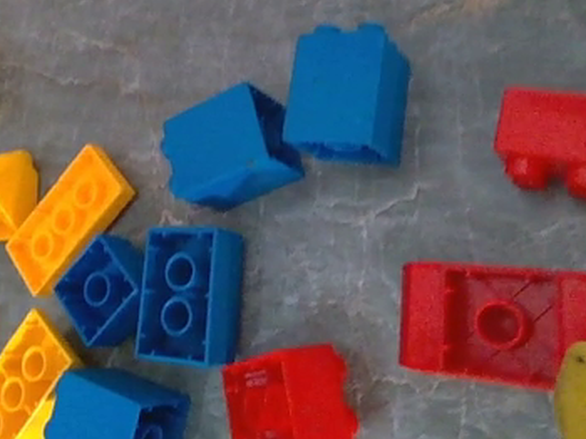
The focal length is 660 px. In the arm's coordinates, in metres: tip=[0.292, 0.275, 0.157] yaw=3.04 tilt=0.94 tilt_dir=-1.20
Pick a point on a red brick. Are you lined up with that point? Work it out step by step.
Red brick: pixel (290, 404)
Going straight down, the gripper lands at: (440, 369)
Error right in the image ≈ -0.041 m
Error up in the image ≈ -0.010 m
Image right, in the arm's axes = (cos(yaw), sin(yaw)) = (cos(3.04), sin(3.04)) = (-0.995, 0.101)
Image up, in the arm's axes = (-sin(yaw), cos(yaw)) = (-0.101, -0.995)
Move = error right · image right + error up · image up = -0.041 · (-0.995, 0.101) + (-0.010) · (-0.101, -0.995) = (0.042, 0.006) m
Target = tip + move = (0.292, 0.275) + (0.042, 0.006) = (0.334, 0.281) m
Distance to move = √(0.042² + 0.006²) = 0.042 m
Lined up (within 0.02 m)? 0.042 ≥ 0.02, so no
